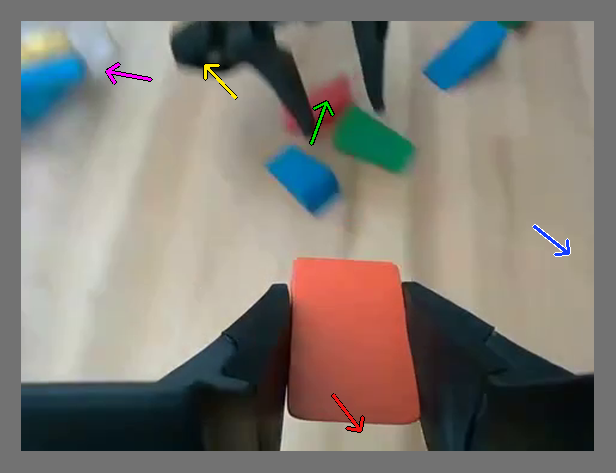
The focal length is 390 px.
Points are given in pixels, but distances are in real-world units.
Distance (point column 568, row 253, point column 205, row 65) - 286mm
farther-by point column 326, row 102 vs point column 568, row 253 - 45mm
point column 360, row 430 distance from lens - 245mm
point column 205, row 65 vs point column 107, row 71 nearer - Point column 205, row 65
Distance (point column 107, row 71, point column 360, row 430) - 407mm
